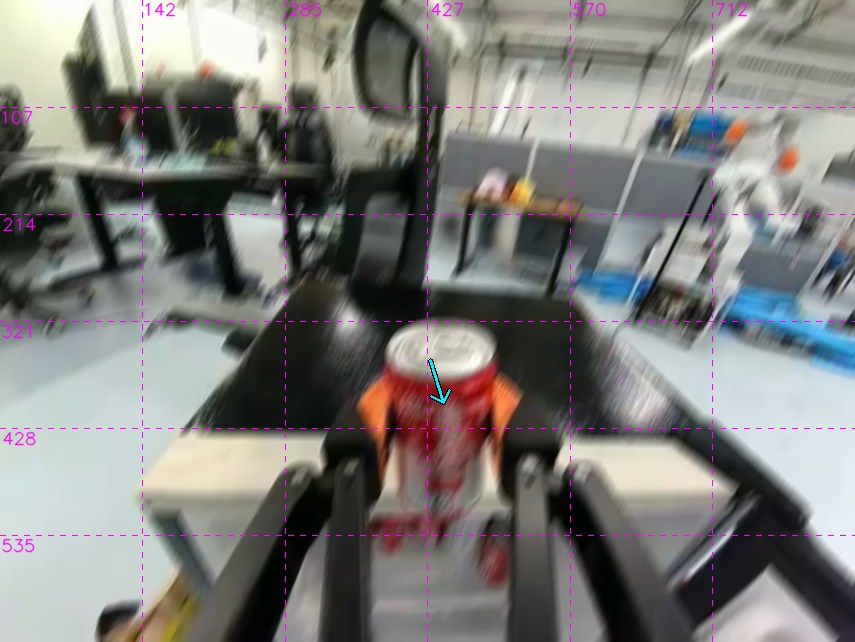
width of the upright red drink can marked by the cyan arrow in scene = 4 cm
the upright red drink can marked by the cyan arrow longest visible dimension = 11 cm
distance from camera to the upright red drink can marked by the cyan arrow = 15 cm
